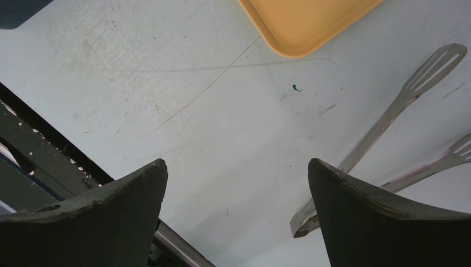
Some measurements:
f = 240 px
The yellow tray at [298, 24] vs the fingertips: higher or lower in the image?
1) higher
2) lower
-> 1
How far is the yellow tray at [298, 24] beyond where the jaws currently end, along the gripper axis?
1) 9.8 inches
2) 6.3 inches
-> 2
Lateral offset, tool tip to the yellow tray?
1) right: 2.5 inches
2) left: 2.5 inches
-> 1
